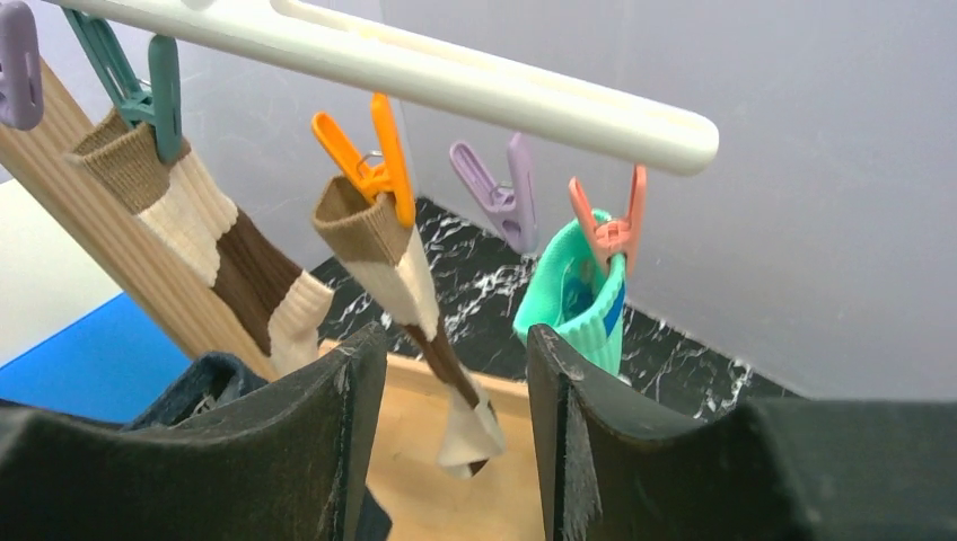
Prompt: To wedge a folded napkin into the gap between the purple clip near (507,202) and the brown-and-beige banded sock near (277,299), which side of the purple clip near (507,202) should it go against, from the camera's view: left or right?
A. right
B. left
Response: B.

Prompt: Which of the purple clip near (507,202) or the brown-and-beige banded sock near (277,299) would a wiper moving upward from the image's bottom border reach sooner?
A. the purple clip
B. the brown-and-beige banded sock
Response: B.

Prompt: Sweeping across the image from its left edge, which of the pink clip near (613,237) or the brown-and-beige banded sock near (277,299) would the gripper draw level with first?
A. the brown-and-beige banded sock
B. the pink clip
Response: A.

